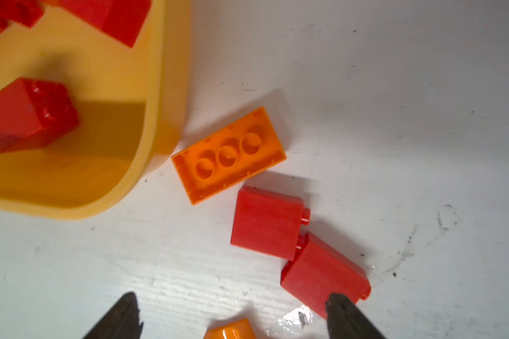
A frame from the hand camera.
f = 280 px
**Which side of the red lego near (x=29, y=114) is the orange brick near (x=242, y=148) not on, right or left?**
left

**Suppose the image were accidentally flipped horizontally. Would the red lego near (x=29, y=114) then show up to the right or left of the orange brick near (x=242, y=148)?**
right

